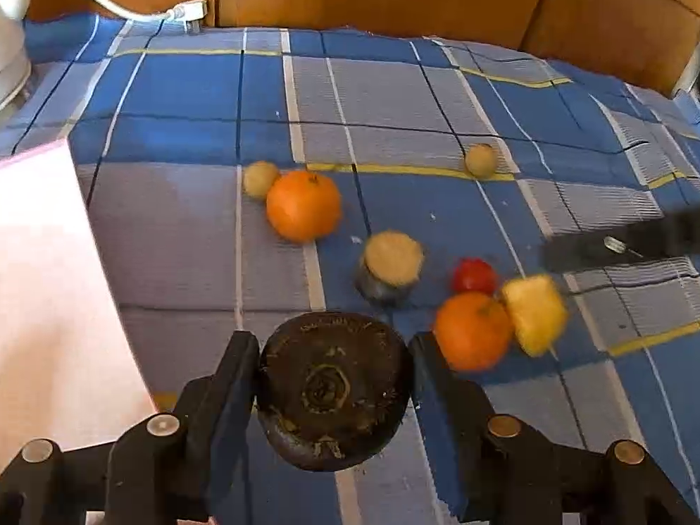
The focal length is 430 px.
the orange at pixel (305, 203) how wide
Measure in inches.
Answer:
Somewhere near 1.6 inches.
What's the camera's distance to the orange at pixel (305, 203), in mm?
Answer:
228 millimeters from the camera.
